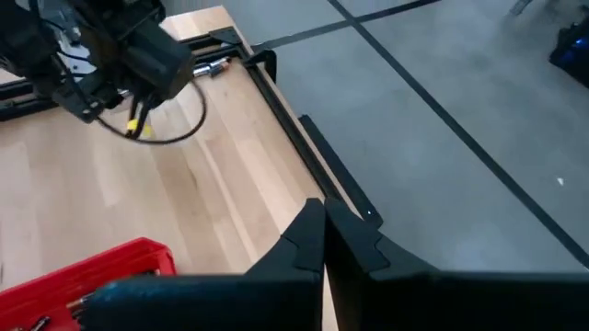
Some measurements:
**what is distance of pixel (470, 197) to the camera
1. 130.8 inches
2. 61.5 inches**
2

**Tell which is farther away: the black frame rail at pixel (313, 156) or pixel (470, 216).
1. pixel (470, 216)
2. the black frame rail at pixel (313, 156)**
1

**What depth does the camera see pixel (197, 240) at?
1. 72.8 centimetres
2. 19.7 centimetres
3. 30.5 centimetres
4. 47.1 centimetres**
4

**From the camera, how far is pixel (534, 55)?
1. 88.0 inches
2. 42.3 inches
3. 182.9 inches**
1

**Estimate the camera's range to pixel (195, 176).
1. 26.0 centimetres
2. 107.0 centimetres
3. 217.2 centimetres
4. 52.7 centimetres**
4

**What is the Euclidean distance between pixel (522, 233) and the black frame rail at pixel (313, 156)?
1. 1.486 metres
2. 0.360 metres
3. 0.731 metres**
1

